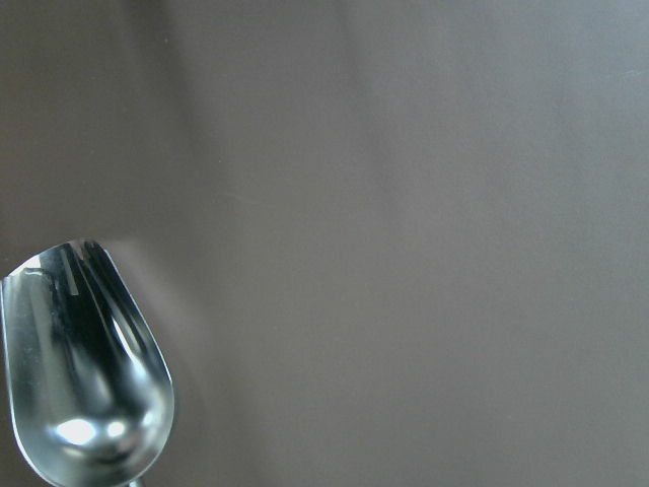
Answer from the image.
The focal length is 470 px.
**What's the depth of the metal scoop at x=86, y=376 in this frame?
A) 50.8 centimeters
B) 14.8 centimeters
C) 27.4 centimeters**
C) 27.4 centimeters

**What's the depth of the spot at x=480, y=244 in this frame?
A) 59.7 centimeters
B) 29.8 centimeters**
B) 29.8 centimeters

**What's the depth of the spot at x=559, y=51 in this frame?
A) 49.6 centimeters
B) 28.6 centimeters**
B) 28.6 centimeters

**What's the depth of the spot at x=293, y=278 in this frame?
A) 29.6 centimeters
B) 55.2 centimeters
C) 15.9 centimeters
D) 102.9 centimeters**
A) 29.6 centimeters

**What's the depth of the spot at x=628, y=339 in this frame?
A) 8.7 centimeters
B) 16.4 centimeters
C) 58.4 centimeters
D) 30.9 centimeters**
D) 30.9 centimeters

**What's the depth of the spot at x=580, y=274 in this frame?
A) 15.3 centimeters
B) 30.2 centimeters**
B) 30.2 centimeters

